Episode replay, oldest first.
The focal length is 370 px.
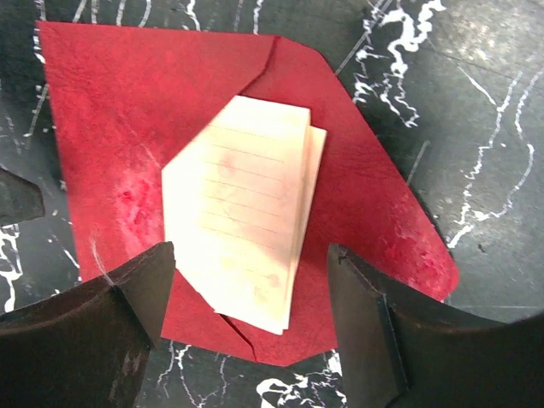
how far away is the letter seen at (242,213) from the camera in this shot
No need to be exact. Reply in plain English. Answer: The range from the camera to the letter seen at (242,213) is 6 inches.
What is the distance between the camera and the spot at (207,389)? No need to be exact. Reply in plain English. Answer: The spot at (207,389) is at a depth of 9 inches.
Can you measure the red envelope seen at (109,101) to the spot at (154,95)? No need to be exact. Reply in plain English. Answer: The distance of the red envelope seen at (109,101) from the spot at (154,95) is about 1 inch.
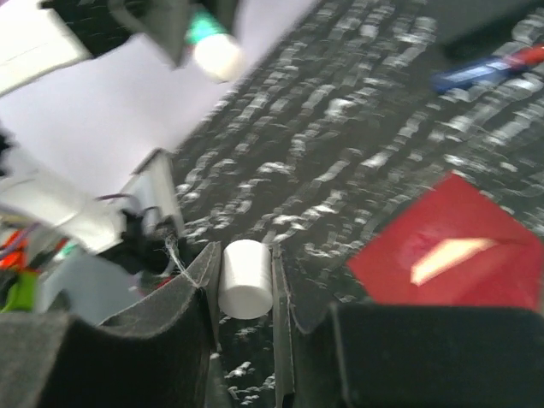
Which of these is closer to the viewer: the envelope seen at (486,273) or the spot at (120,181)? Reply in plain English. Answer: Measured from the camera, the closer of the envelope seen at (486,273) and the spot at (120,181) is the envelope seen at (486,273).
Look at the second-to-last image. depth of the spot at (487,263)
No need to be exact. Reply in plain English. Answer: The camera is separated from the spot at (487,263) by 6 inches.
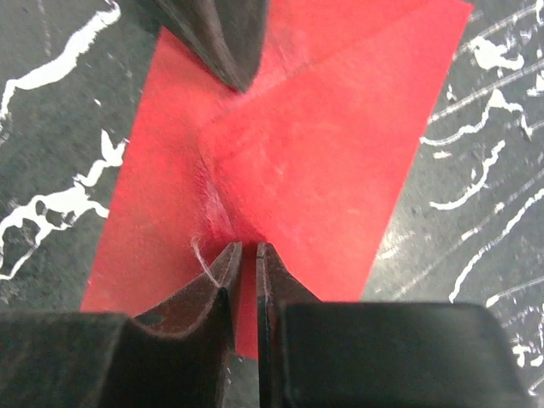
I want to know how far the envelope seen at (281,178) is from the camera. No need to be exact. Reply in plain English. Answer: In camera coordinates, the envelope seen at (281,178) has a depth of 6 inches.
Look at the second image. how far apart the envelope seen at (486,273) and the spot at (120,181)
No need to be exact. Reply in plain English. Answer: The envelope seen at (486,273) and the spot at (120,181) are 32 inches apart.
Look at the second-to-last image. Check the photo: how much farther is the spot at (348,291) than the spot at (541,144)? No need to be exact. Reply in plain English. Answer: With the spot at (541,144) set to zero depth, the spot at (348,291) sits at 3 inches.
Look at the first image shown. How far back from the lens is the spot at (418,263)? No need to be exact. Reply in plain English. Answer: In camera coordinates, the spot at (418,263) has a depth of 6 inches.
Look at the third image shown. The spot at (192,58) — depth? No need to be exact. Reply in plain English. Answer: The camera is separated from the spot at (192,58) by 6 inches.
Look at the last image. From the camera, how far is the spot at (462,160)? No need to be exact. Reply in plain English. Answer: Looking through the camera, the spot at (462,160) is about 6 inches away.
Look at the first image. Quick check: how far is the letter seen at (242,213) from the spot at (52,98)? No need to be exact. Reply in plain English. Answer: The vector from the letter seen at (242,213) to the spot at (52,98) has a length of 4 inches.
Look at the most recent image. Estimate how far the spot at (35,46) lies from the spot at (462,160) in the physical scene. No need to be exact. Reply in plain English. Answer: Going straight from the spot at (462,160) to the spot at (35,46) covers 7 inches.
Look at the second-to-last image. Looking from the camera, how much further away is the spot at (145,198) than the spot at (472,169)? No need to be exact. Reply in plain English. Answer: The extra depth of the spot at (145,198) over the spot at (472,169) is 17 inches.
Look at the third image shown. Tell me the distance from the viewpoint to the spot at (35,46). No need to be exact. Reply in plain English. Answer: From the lens, the spot at (35,46) is about 5 inches away.
